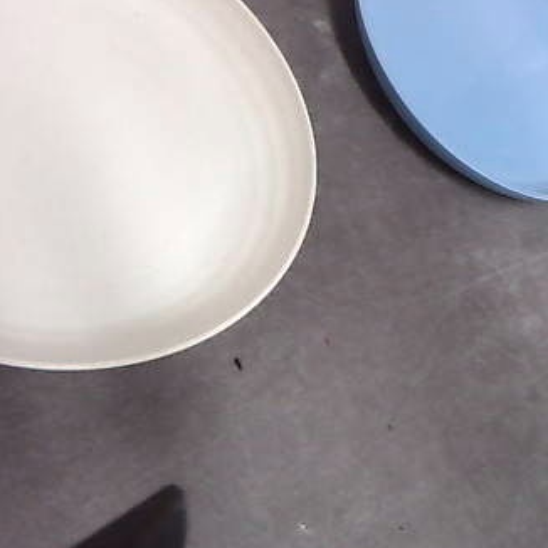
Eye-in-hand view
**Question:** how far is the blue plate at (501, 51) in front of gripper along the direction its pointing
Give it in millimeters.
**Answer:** Along where the gripper points, the separation between its tips and the blue plate at (501, 51) is 380mm.

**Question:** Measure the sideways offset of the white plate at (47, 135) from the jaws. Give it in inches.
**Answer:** I need to move sideways to line up with the white plate at (47, 135), and the move is 5in left.

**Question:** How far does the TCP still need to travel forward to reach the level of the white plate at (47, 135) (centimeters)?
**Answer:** The along-axis distance from the fingertips to the white plate at (47, 135) works out to 21cm.

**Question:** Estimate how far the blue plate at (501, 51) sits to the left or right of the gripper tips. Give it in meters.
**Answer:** The left/right displacement of the blue plate at (501, 51) relative to the tool tip is 0.07m right.

